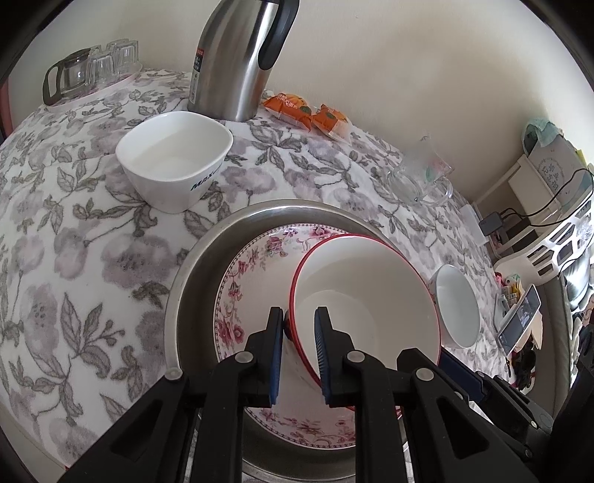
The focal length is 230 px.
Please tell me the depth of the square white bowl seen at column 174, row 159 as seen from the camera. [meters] Close to 0.234m.
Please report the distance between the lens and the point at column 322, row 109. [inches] About 14.6in from the camera.
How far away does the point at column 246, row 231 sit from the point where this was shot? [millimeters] About 169mm.
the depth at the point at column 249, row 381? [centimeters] Approximately 7.1cm.
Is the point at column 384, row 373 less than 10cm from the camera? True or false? true
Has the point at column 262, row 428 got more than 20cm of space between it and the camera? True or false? false
